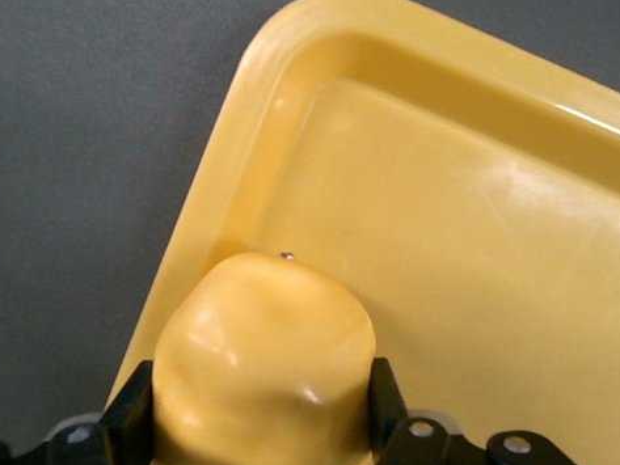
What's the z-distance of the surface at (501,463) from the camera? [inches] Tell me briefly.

The camera is separated from the surface at (501,463) by 4.1 in.

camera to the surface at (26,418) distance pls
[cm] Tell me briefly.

In camera coordinates, the surface at (26,418) has a depth of 20.1 cm.

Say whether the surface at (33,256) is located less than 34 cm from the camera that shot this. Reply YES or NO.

YES

